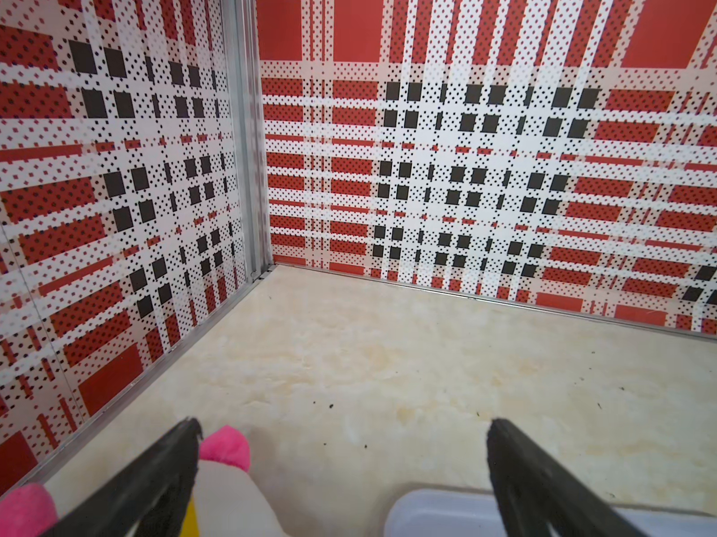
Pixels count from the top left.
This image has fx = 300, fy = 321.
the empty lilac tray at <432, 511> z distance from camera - 0.214m.
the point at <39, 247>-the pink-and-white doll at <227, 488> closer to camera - The pink-and-white doll at <227, 488>.
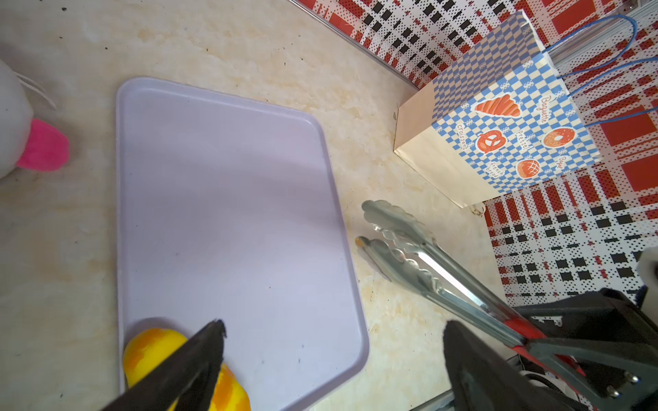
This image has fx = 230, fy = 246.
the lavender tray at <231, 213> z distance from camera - 0.286m.
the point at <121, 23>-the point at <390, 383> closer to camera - The point at <121, 23>.
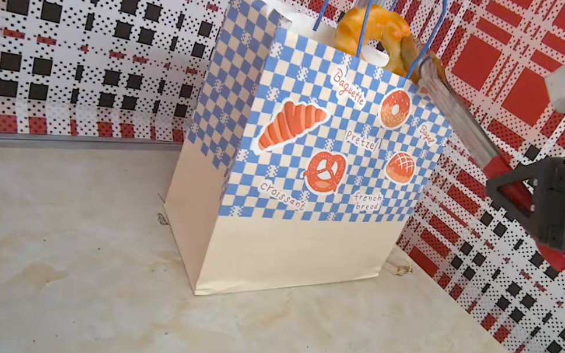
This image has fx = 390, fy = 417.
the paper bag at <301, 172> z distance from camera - 0.423m.
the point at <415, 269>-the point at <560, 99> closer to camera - The point at <560, 99>.
